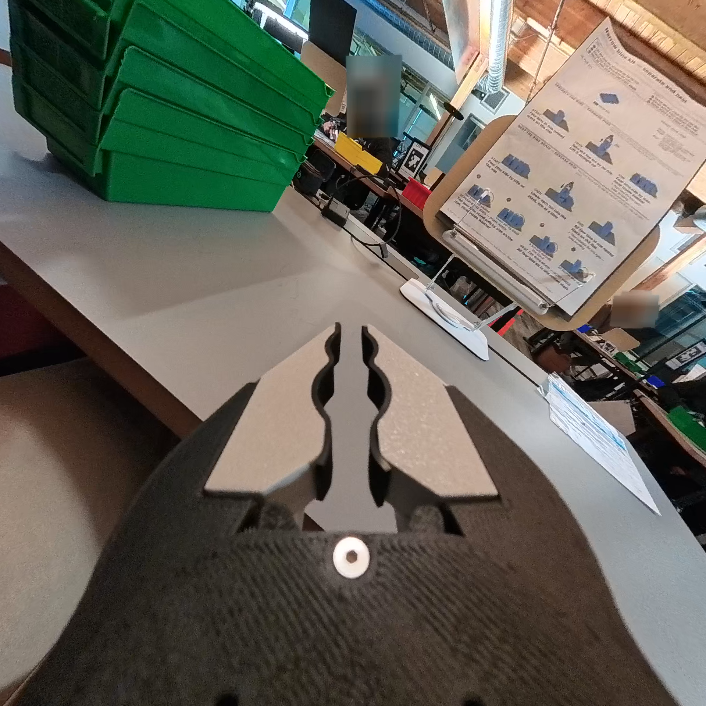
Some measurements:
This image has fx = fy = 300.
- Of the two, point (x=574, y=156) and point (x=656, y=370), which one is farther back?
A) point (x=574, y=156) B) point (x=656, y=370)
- B) point (x=656, y=370)
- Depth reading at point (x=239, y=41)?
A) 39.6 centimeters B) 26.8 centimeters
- B) 26.8 centimeters
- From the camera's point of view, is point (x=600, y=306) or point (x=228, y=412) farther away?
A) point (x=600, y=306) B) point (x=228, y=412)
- A) point (x=600, y=306)
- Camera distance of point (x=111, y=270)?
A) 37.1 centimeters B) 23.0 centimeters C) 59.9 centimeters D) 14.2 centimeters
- B) 23.0 centimeters
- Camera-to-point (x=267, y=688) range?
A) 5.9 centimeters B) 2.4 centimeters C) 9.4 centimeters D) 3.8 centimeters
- D) 3.8 centimeters
